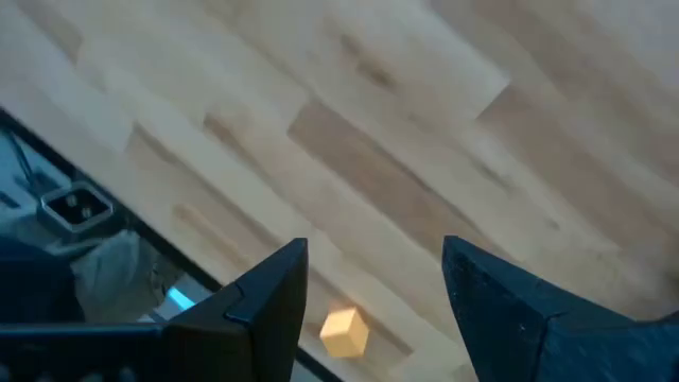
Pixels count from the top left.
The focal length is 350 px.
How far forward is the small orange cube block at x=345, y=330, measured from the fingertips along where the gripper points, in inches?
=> 5.8 in.
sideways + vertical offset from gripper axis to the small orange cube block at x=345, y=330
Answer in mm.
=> 11 mm left and 167 mm down.
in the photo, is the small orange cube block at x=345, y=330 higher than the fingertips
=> No.
